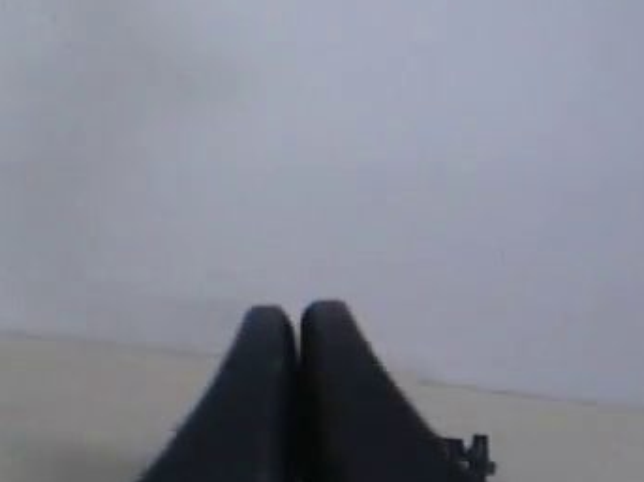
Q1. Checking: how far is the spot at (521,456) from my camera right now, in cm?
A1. 64.0

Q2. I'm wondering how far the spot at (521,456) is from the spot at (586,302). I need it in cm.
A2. 11.8

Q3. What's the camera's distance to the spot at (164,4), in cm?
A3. 63.1

